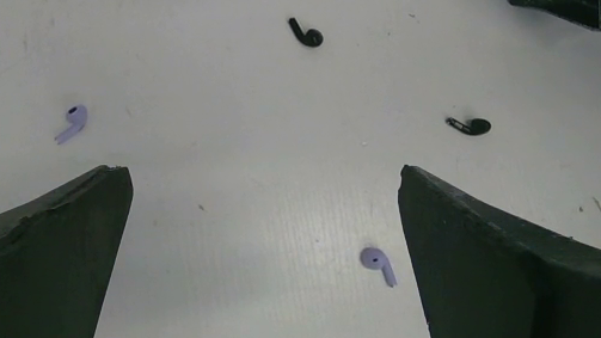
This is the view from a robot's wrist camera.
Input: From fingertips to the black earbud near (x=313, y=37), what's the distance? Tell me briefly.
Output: About 24.8 cm.
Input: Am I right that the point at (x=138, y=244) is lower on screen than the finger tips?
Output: Yes.
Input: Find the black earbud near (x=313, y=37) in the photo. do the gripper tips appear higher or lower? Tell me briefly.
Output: In the photo, the gripper tips appear lower than the black earbud near (x=313, y=37).
